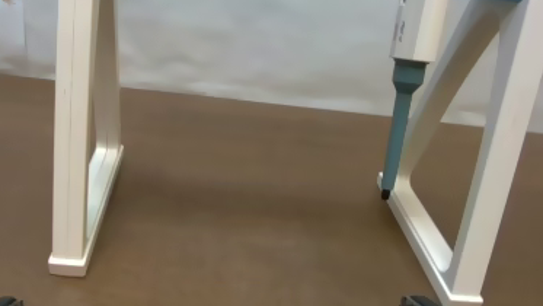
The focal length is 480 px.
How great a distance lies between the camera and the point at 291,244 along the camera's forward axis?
1.321 feet

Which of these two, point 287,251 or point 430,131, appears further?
point 430,131

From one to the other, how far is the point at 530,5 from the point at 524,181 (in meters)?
0.323

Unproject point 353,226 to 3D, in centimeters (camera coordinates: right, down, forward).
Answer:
(7.1, 6.6, 43.9)

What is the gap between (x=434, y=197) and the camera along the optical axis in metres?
0.509

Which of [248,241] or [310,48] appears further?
[310,48]

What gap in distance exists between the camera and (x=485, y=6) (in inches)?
13.58

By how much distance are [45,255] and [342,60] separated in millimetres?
445

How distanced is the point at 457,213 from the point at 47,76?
0.513 meters

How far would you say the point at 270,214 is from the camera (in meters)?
0.432

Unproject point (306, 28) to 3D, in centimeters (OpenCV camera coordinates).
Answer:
(4.2, -15.7, 61.4)

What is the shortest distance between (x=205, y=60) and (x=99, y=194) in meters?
0.285

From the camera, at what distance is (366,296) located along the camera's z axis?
365 mm

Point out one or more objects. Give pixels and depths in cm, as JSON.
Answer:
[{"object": "pipette", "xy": [414, 51], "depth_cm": 28.1}]

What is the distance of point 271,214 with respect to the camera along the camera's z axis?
0.432m

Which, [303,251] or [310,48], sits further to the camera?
[310,48]

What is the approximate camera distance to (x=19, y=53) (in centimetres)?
58.1

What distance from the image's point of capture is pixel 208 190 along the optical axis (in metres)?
0.448
